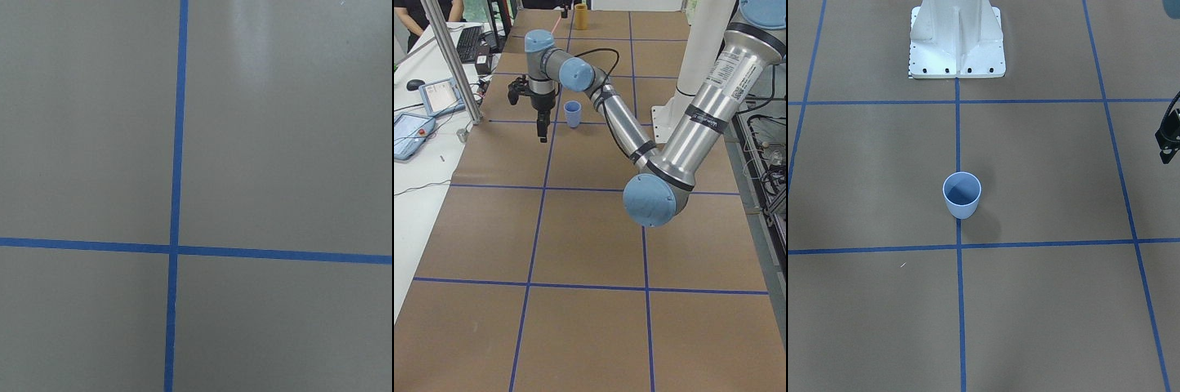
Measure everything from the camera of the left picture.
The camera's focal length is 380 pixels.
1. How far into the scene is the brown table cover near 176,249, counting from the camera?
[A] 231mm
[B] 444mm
B
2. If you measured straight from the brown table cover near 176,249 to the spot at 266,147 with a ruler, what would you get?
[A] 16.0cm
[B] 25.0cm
A
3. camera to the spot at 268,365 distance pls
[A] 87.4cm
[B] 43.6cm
B
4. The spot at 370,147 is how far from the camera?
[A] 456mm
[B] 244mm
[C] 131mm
A
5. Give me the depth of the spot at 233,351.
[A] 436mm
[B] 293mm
A
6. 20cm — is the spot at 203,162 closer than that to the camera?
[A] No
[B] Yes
A
